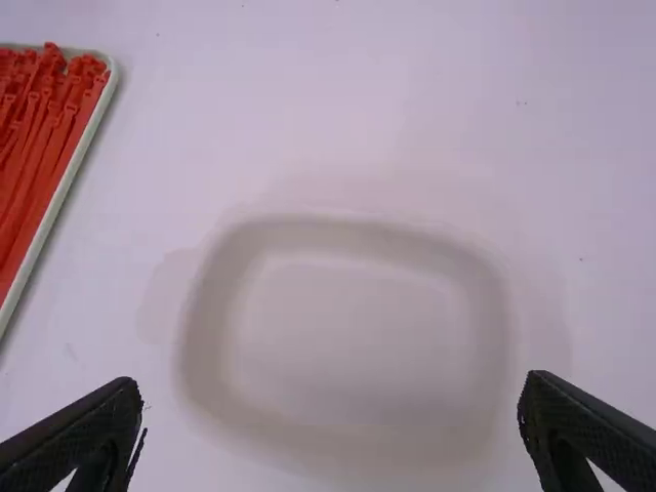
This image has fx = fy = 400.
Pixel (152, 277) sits twenty-nine centimetres from the camera.
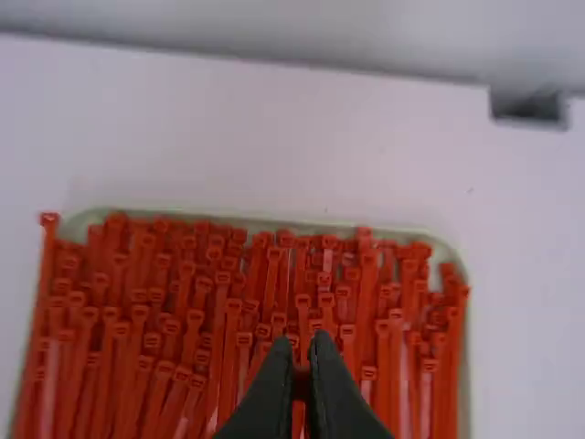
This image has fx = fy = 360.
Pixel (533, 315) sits twenty-four centimetres from the camera.
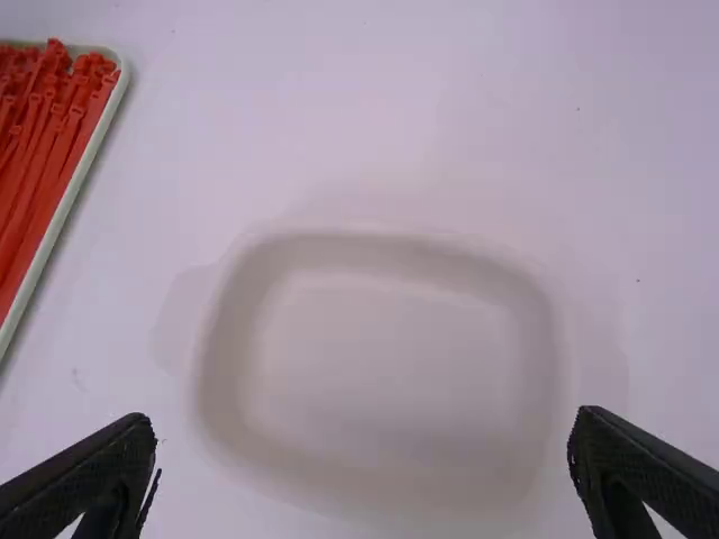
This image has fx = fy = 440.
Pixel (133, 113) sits thirty-four centimetres from the camera.
